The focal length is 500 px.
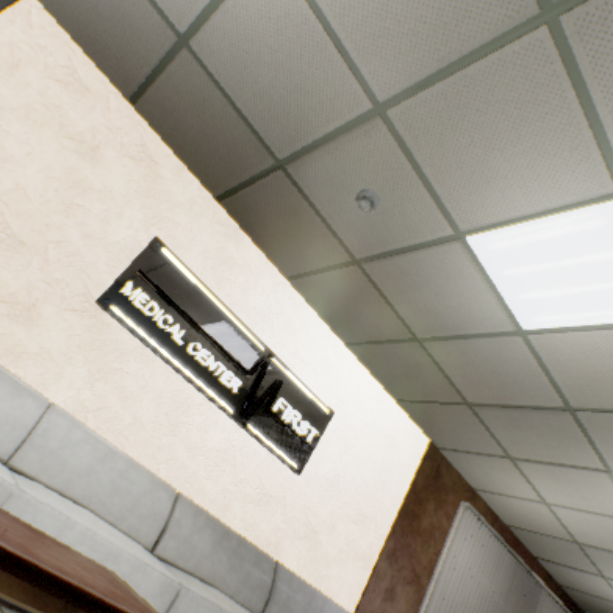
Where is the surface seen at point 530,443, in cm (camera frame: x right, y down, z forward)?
(228, 141, 499)

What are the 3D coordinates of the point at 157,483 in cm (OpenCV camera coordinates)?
(-115, 138, 377)

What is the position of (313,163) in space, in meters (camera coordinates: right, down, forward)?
(0.05, -1.00, 3.65)

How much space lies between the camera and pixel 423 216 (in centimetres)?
350

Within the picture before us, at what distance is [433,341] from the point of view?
4518 millimetres

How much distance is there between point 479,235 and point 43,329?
3105 millimetres

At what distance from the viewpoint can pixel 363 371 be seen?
5.55m

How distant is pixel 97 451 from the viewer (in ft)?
11.5

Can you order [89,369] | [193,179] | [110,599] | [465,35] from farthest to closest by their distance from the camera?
[193,179] > [89,369] > [465,35] > [110,599]

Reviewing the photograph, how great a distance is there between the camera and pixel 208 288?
439 centimetres

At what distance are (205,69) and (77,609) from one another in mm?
3277

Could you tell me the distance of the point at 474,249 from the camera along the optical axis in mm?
3480

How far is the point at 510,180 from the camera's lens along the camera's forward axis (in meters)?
2.96

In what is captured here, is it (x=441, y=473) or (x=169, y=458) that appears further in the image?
(x=441, y=473)

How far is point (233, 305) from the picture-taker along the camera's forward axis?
181 inches

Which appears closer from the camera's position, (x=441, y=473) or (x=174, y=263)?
(x=174, y=263)

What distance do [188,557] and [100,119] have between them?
3472mm

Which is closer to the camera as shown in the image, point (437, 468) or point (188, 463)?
point (188, 463)

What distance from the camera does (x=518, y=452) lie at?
17.2 ft

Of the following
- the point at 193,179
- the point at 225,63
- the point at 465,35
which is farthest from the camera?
the point at 193,179

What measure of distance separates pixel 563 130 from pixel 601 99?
0.22 m

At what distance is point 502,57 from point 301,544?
4315 mm

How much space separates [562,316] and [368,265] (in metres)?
1.50
